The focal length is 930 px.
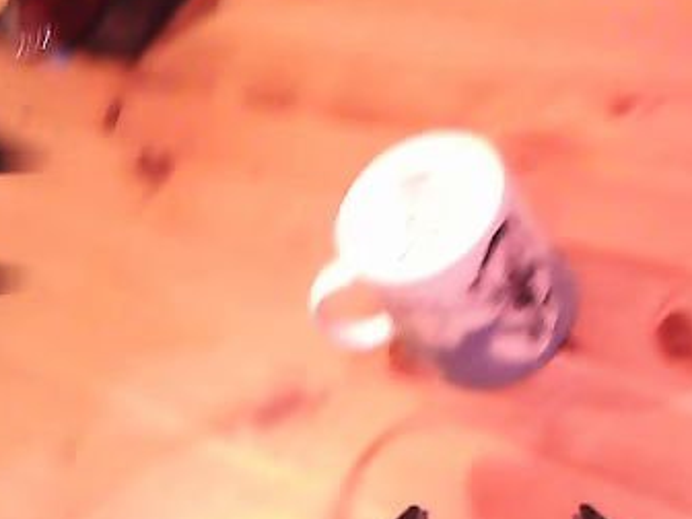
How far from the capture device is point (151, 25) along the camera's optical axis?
0.70 metres

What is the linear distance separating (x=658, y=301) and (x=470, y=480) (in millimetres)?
110

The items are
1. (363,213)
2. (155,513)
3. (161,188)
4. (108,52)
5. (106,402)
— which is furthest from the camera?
(108,52)

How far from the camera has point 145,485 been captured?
463 mm

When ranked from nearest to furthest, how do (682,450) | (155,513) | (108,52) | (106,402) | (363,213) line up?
(682,450) → (363,213) → (155,513) → (106,402) → (108,52)

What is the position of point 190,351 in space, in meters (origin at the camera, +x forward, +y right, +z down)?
(0.501, -0.080, 0.048)

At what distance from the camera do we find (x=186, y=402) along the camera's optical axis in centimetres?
48.2

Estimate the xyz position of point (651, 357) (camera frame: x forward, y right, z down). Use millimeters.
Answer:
(369, 124, 40)

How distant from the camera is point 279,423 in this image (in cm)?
44.6

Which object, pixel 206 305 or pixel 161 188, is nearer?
pixel 206 305

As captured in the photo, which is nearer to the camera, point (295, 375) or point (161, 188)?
point (295, 375)

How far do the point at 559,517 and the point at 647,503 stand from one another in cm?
3.5

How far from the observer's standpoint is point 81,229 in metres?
0.60

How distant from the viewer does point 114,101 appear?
671 millimetres

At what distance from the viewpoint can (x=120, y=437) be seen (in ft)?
1.60

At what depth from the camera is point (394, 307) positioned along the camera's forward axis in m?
0.36

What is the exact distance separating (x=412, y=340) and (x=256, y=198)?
0.625 feet

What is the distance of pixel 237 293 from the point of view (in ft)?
1.67

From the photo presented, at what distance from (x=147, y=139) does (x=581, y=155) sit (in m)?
0.30

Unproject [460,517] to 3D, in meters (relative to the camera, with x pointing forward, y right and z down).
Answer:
(0.371, 0.045, 0.105)

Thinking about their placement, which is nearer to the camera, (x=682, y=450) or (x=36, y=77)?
(x=682, y=450)

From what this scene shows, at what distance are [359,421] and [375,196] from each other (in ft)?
0.35

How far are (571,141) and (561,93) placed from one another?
0.03m
